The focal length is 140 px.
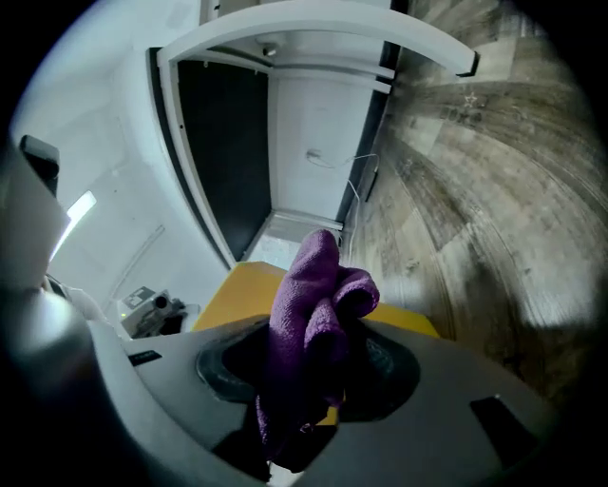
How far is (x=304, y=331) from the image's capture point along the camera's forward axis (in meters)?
0.089

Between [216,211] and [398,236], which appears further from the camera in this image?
[216,211]

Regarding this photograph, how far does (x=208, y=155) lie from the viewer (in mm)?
460

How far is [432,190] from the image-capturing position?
0.757ft

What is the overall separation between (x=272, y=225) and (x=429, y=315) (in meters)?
1.288

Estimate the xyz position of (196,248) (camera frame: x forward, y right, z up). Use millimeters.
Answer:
(2481, -2266, -68)

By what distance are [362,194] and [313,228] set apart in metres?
0.599

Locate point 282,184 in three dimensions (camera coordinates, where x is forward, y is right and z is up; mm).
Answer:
(1161, -216, 524)

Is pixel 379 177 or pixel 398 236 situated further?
pixel 379 177

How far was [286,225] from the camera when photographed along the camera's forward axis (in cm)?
133.1

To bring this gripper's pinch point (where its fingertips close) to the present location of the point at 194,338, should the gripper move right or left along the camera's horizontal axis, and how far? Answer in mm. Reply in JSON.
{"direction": "left", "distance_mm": 52}

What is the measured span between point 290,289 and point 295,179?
1161 millimetres

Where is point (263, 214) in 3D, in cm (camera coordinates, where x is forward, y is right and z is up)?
(121.1, -38.8, 27.0)

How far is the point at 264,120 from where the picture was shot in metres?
0.733

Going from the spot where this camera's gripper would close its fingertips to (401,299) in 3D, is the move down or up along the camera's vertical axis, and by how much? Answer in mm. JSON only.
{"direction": "down", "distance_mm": 62}

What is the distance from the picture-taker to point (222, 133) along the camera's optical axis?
482 millimetres

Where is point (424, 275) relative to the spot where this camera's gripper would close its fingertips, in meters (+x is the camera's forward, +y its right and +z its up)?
(0.110, 0.219, -0.002)

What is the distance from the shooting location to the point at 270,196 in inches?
48.88

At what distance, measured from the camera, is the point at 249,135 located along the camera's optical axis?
66.3 cm

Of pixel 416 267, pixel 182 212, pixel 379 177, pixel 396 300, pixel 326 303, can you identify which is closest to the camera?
pixel 326 303

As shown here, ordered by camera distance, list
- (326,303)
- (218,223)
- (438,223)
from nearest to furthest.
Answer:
(326,303), (438,223), (218,223)

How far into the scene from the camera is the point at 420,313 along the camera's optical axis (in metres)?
0.197

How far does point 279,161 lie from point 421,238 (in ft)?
3.582

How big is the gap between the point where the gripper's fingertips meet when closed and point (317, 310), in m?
0.020

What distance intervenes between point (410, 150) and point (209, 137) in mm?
722

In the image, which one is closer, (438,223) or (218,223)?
(438,223)

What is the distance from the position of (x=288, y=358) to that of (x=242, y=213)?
946 mm
